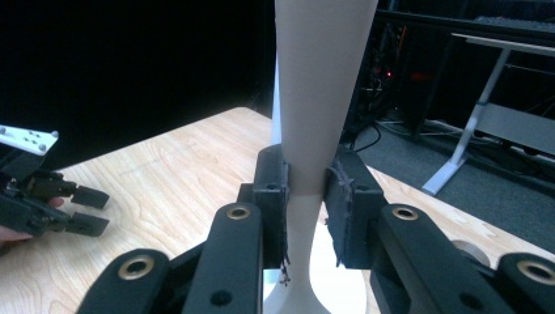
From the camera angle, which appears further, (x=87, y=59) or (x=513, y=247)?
(x=87, y=59)

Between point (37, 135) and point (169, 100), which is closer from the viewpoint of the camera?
point (37, 135)

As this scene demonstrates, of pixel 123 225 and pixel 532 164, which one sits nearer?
pixel 123 225

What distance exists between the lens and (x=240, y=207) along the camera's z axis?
7.3cm

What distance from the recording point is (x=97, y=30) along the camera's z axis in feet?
3.69

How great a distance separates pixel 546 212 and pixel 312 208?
1.79m

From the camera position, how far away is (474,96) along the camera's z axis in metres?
1.85

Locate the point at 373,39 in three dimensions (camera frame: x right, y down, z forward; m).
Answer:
(0.626, -0.757, 1.834)

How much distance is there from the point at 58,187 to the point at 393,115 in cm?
218.4

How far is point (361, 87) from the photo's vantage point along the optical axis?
70.77 inches

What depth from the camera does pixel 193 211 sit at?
1.367ft

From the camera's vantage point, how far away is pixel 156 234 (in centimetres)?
37.8

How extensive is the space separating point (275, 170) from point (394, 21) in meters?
1.12

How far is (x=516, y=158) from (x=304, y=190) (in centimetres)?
214.8

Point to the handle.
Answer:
(320,79)

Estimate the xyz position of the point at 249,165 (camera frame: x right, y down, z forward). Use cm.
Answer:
(-5.0, 1.6, 51.7)

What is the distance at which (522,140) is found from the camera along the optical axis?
1.37 metres

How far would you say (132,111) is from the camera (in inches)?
52.42
